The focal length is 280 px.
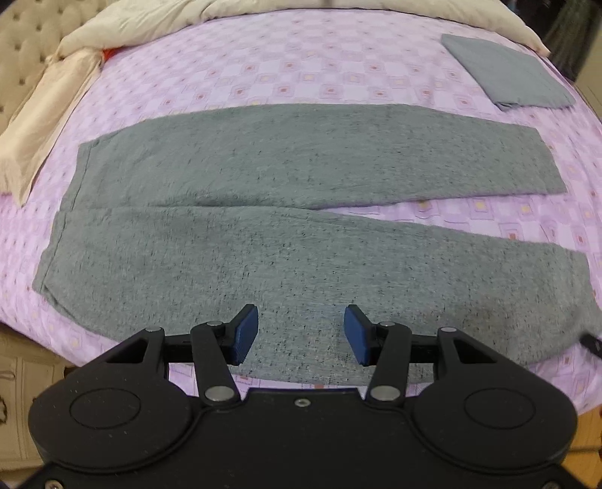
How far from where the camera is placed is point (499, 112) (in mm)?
331

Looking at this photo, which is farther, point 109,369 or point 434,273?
point 434,273

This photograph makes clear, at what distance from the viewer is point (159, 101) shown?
1.409ft

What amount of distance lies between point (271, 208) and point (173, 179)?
139 mm

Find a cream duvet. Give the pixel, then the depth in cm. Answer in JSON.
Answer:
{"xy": [158, 26], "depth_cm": 56.7}

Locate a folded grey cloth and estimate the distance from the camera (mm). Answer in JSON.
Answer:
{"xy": [504, 75], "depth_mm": 355}

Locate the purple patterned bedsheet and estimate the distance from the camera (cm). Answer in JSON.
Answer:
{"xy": [309, 75], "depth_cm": 39.8}

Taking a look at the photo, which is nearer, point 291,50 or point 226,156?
point 226,156

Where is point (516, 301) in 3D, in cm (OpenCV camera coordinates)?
(21.8, 5.5, 22.0)

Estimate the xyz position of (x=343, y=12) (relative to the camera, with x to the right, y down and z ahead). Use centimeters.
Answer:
(10.4, -58.5, 51.6)

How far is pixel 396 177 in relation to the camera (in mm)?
296

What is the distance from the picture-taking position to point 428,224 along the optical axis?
0.27 m

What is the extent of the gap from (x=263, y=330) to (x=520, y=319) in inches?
10.15

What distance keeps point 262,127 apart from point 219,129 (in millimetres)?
64

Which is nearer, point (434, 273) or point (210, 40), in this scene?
point (434, 273)

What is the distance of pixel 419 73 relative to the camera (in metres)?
0.38

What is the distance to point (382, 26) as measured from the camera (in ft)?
1.52

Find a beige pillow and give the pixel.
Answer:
[41, 124]

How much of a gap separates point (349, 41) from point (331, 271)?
18.39 inches

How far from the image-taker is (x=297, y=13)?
0.53m

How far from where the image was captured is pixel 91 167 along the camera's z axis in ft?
1.19
